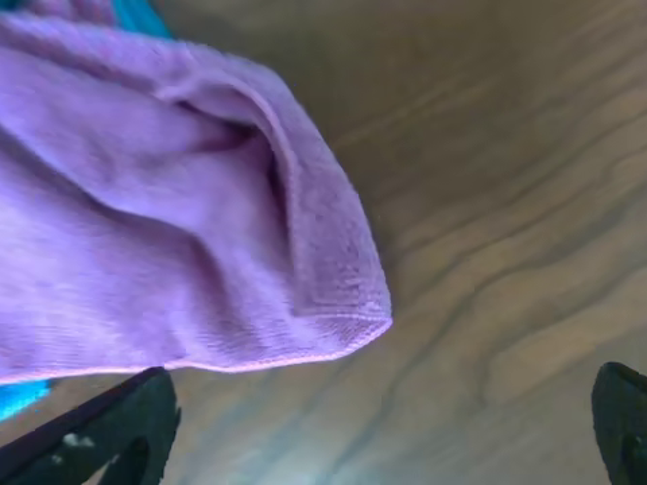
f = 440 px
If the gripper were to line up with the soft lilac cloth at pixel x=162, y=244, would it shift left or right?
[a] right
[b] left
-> b
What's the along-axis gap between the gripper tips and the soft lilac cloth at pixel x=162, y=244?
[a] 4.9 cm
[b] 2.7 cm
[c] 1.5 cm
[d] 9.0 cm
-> d
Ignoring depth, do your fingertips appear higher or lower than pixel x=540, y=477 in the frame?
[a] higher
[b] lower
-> a
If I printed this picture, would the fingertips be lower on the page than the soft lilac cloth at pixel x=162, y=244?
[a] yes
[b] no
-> a
